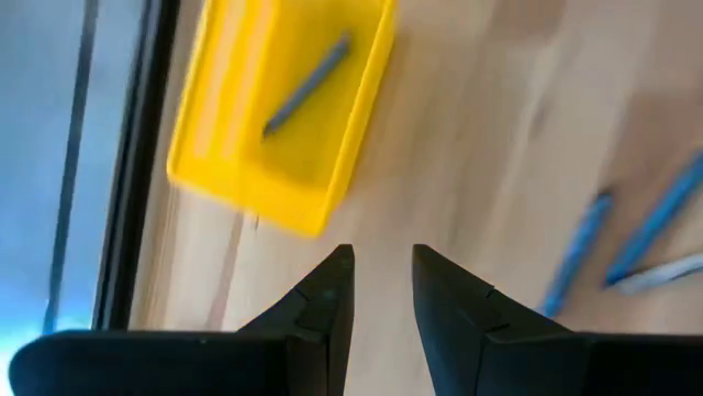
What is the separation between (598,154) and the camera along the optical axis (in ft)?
0.66

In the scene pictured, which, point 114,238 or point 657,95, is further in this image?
point 114,238

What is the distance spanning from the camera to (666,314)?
0.20 m

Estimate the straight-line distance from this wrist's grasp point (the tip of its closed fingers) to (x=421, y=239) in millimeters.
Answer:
130

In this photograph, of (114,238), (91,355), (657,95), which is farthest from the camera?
(114,238)

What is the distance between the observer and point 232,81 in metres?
0.24

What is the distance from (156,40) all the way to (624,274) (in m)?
0.36

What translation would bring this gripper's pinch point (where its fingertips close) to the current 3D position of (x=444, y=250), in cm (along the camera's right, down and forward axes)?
(4.9, 1.3, 12.2)

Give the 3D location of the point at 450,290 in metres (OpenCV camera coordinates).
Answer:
(0.020, 0.019, 0.074)

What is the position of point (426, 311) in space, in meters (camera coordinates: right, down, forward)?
(0.018, 0.027, 0.088)

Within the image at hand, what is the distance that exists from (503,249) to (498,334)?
177 millimetres

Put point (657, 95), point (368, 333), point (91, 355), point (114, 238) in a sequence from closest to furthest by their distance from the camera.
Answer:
point (91, 355) → point (657, 95) → point (368, 333) → point (114, 238)

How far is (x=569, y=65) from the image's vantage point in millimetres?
204

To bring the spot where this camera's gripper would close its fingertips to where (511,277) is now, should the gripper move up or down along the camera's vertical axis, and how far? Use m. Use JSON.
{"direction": "down", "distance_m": 0.028}

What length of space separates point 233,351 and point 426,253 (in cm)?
7.0

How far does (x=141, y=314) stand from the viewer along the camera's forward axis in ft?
1.02

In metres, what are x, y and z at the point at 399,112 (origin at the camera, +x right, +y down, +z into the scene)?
(0.030, -0.058, 0.235)

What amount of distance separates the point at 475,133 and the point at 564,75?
5.8 centimetres

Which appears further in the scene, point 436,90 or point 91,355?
point 436,90

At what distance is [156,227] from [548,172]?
30.0cm

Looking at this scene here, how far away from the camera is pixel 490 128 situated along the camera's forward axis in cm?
21.9

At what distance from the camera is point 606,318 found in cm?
20.5

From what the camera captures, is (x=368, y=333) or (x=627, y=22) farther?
(x=368, y=333)

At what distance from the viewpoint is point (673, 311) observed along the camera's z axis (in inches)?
7.67

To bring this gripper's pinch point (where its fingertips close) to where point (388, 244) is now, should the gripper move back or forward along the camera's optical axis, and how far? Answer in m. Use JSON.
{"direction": "forward", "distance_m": 0.132}

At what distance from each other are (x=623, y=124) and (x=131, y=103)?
340 mm

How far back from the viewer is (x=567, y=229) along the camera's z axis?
0.21 metres
